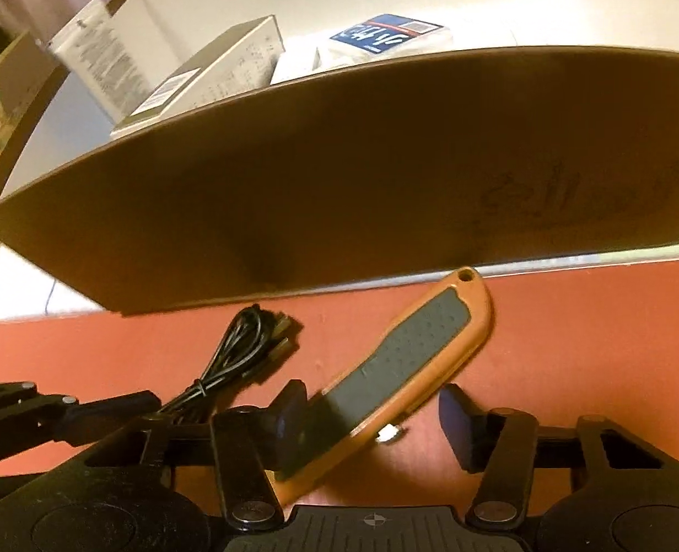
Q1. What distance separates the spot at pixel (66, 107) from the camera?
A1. 0.199 m

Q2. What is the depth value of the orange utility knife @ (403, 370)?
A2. 0.161 m

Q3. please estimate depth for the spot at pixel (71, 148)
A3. 0.204 m

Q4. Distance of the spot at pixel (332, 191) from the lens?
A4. 0.134 m

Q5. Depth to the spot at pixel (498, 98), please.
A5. 0.096 m

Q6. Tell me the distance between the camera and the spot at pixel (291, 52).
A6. 0.242 m

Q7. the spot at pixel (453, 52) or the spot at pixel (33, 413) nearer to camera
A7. the spot at pixel (453, 52)

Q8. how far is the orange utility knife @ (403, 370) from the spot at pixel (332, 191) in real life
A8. 0.076 m

